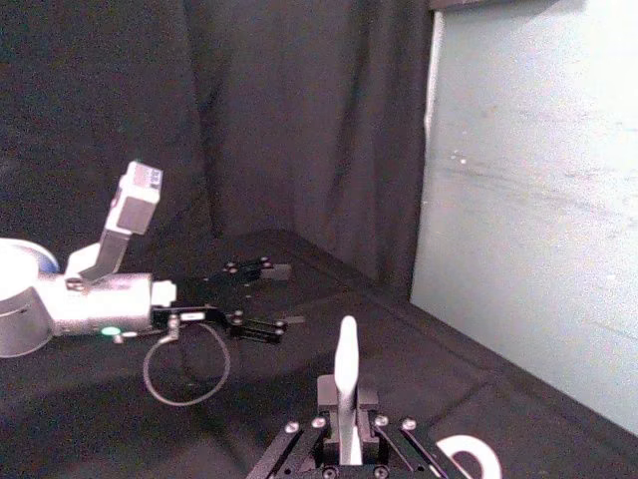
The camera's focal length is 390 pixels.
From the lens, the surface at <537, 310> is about 787 mm away.
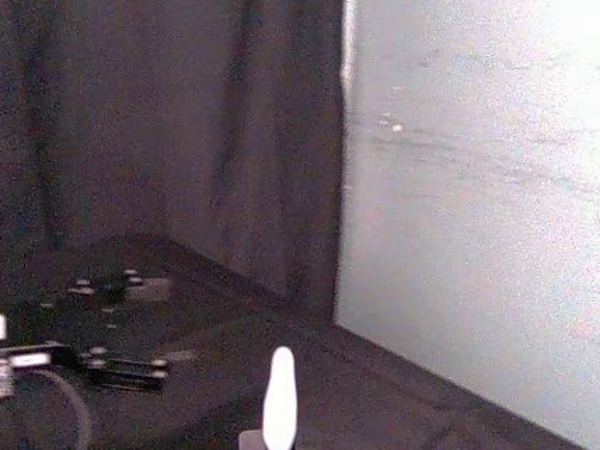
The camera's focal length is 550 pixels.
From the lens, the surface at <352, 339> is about 615 mm away.
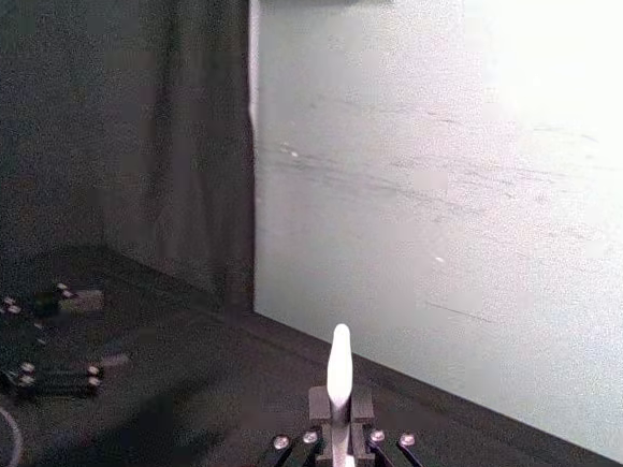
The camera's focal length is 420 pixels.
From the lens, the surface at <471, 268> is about 743 mm away.
